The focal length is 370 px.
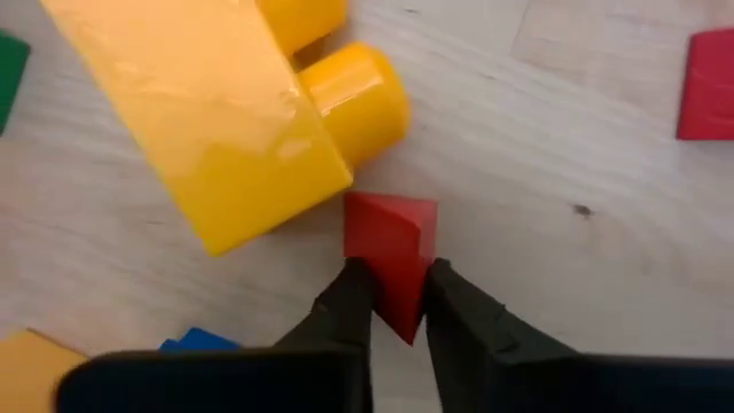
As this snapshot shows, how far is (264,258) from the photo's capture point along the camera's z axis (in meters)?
0.11

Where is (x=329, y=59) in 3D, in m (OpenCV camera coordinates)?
(-0.008, -0.032, 0.079)

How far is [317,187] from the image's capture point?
2.95 inches

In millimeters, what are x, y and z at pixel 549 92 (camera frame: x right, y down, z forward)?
(51, -32, 102)

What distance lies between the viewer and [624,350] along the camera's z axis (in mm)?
122

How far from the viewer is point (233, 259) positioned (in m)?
0.11

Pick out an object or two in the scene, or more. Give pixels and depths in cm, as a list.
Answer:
- large yellow studded plastic brick (218, 109): 7.1 cm

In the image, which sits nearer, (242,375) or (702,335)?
(242,375)

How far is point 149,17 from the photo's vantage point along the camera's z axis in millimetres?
67

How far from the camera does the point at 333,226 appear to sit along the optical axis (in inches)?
4.33

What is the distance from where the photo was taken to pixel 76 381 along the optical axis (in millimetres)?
35

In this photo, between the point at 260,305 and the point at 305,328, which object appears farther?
the point at 260,305

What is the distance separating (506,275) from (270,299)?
0.07 meters

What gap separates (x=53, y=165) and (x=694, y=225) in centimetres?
19.0

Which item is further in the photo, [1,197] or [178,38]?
[1,197]

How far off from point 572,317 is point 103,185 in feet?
0.49

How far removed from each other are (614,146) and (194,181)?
111mm

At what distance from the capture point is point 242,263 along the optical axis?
112mm
